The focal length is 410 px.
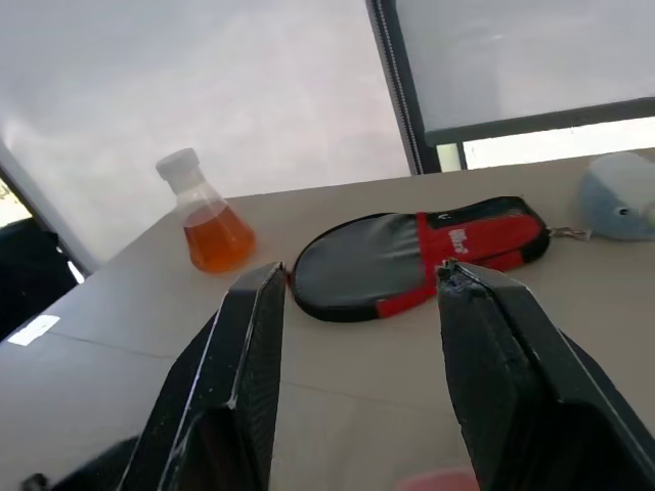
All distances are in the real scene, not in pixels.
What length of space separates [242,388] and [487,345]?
0.135 ft

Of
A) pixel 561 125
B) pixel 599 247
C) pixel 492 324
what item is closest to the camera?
pixel 492 324

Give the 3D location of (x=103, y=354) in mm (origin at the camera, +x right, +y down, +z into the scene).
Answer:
(-290, 145, 531)

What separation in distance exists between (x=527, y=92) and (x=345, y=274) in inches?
17.88

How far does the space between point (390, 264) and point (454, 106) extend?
421 mm

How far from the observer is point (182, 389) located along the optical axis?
0.201 feet

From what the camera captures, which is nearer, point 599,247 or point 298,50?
point 599,247

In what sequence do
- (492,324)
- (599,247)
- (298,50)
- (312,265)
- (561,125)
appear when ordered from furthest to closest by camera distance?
(298,50) > (561,125) > (312,265) > (599,247) > (492,324)

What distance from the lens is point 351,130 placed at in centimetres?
86.5

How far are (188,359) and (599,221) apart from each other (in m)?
0.413

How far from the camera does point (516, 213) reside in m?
0.423

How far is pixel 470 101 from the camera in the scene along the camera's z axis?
27.73 inches

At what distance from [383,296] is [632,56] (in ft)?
1.657

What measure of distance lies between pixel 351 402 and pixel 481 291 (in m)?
0.282

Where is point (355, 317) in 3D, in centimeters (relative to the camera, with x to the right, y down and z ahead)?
(3.4, 7.3, 40.8)

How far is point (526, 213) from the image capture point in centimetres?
41.7

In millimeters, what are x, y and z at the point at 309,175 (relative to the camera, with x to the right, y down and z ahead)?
(-30, -167, 969)

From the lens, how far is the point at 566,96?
61.8 centimetres

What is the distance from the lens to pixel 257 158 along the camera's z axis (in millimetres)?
1007

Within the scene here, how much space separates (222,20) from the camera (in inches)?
32.97

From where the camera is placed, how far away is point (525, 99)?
25.70 inches

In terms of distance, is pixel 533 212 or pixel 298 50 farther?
pixel 298 50
